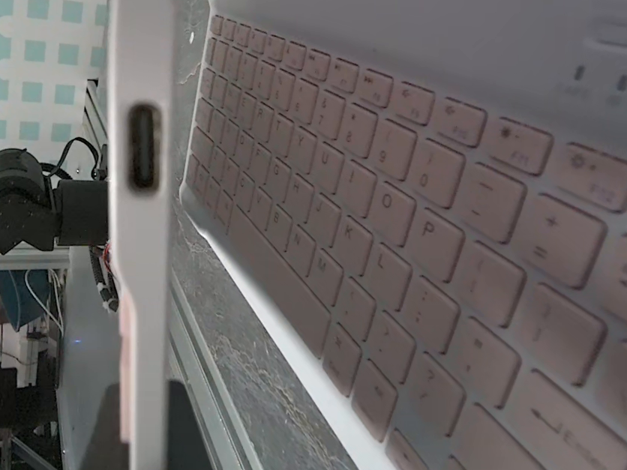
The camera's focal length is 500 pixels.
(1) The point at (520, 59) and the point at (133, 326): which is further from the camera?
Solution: Measured from the camera, the farther of the point at (520, 59) and the point at (133, 326) is the point at (520, 59).
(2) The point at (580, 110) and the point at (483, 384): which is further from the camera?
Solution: Measured from the camera, the farther of the point at (580, 110) and the point at (483, 384) is the point at (483, 384).
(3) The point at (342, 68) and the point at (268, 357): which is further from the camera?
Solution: Measured from the camera, the farther of the point at (342, 68) and the point at (268, 357) is the point at (268, 357).
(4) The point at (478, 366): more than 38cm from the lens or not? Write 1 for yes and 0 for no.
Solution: 0
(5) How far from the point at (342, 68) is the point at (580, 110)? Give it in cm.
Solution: The straight-line distance between the point at (580, 110) and the point at (342, 68) is 8.4cm.
